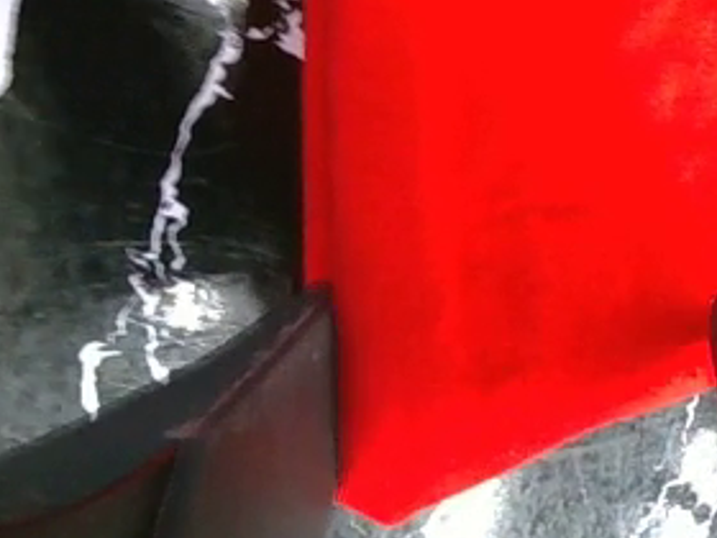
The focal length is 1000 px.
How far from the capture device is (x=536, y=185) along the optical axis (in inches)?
5.48

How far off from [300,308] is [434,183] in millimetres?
25

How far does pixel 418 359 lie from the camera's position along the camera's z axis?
0.461 feet

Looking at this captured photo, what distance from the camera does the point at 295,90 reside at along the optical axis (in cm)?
14.8

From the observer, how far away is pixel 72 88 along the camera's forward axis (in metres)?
0.14

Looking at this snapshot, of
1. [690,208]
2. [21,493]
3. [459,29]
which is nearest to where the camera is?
[21,493]

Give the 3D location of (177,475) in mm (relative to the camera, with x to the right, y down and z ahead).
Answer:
(-15, 17, 90)

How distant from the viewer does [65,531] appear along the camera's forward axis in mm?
71

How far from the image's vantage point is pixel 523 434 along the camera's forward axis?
0.494ft

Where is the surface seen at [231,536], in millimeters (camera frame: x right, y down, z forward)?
(-12, 26, 104)

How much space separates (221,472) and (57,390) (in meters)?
0.07

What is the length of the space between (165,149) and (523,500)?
0.349 ft

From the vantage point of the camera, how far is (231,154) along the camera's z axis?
0.15 m

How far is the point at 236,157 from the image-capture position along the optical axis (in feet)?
0.49

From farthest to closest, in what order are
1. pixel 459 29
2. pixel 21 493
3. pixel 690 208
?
pixel 690 208 → pixel 459 29 → pixel 21 493

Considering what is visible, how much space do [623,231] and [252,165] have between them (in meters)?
0.06

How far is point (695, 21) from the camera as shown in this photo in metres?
0.14

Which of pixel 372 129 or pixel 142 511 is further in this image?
pixel 372 129

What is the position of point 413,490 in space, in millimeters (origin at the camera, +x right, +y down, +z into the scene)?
(8, 32, 148)

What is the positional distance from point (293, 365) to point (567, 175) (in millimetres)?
48

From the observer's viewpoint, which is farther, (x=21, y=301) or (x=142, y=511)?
(x=21, y=301)

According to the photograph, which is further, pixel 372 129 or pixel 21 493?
pixel 372 129
